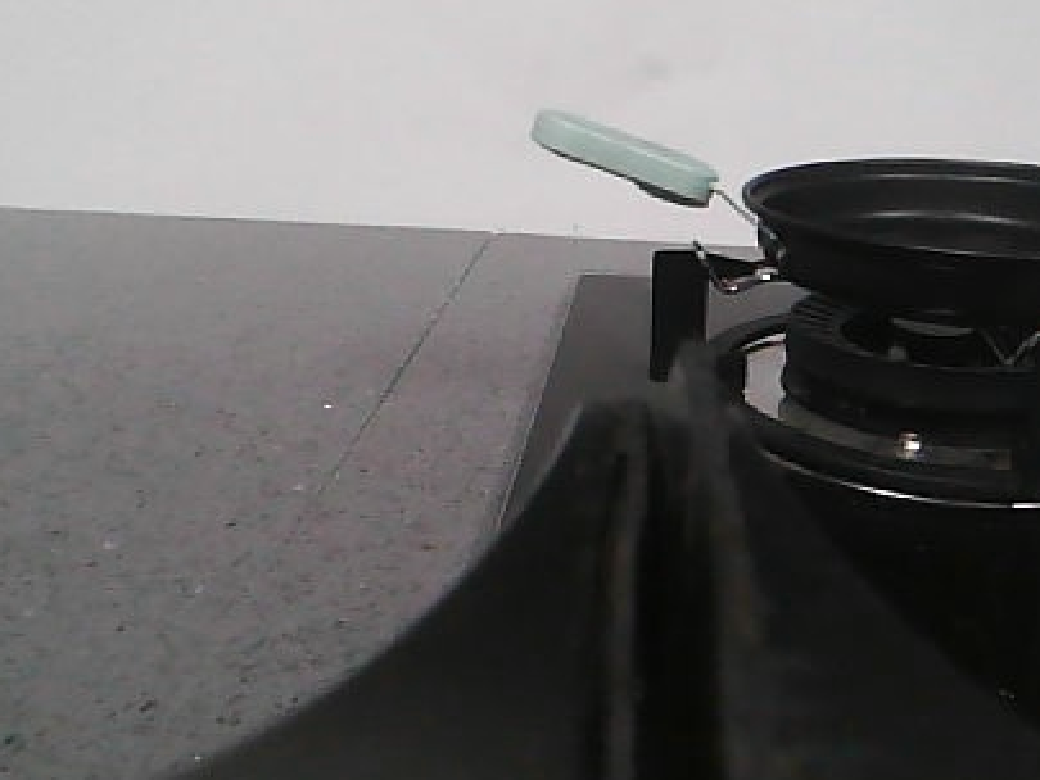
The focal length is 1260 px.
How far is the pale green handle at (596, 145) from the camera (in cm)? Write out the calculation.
Real span ≈ 6.3 cm
Opposite edges: (534, 120), (713, 192)
Span in pixels = sqrt((713 - 534)^2 + (192 - 120)^2) = 193 px
Depth = focal length * real span / span in pixels = 1260 * 6.3 / 193 = 41.1 cm
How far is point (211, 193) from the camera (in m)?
0.749
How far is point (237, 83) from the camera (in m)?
0.732
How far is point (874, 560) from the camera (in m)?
0.363
